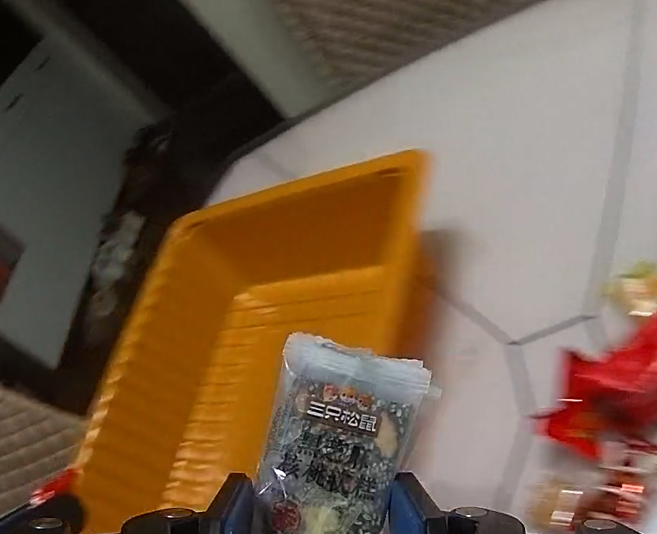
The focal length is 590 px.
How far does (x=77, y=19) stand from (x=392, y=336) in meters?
3.182

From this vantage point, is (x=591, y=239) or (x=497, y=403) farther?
(x=591, y=239)

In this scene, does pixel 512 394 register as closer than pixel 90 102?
Yes

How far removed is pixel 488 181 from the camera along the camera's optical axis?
0.389 m

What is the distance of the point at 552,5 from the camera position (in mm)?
483

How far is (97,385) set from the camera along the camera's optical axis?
6.678ft

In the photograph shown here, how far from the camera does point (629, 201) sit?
312 mm

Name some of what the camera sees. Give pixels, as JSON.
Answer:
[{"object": "clear nut-bar packet", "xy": [335, 463]}]

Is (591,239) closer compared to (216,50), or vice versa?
(591,239)

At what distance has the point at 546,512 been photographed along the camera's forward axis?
0.223 m

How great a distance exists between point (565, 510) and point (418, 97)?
14.84 inches

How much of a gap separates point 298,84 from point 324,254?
3.808 ft

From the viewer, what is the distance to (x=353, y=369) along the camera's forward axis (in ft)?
0.476

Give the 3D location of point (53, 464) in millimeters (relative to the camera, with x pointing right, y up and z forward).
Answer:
(-466, -320, 875)

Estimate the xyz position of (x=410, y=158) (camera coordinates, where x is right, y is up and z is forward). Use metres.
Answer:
(0.046, 0.063, 0.333)

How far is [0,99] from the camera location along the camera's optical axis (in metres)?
2.264

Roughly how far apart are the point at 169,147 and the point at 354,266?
2.759 meters

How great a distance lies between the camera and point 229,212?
41.6cm
